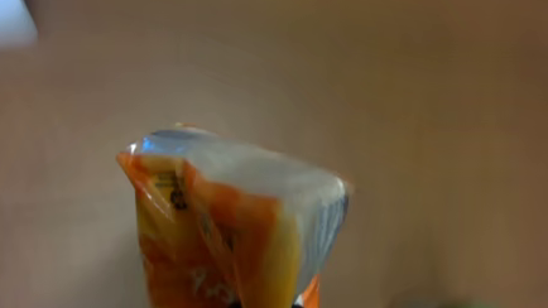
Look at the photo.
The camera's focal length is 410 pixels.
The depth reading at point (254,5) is 37.3 centimeters.
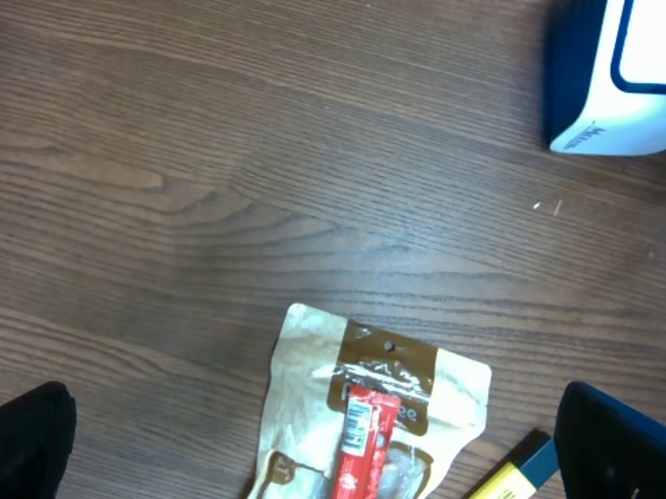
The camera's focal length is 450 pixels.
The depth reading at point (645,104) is 28.7 centimeters.
